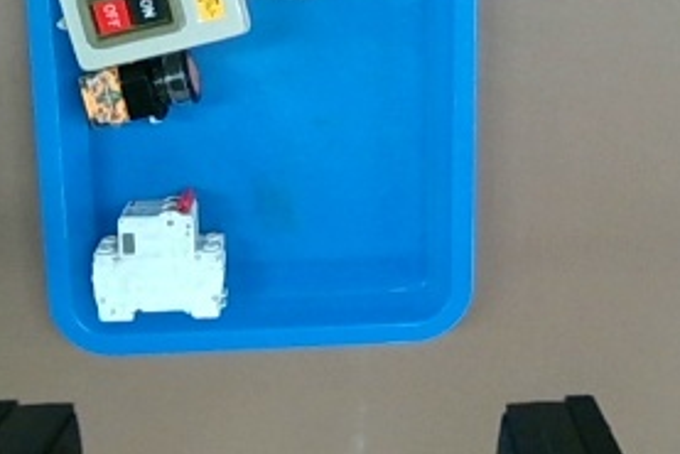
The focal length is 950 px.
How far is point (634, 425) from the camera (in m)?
0.664
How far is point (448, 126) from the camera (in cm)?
59.1
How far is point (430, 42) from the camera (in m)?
0.597
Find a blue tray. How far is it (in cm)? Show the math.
Location: (325, 153)
Endpoints: (33, 78), (475, 78)
Size in the image = 475 - 33 = 442 px
Real size ≈ 26.3 cm
Depth = focal length · real size / size in the image = 950 · 26.3 / 442 = 56.5 cm
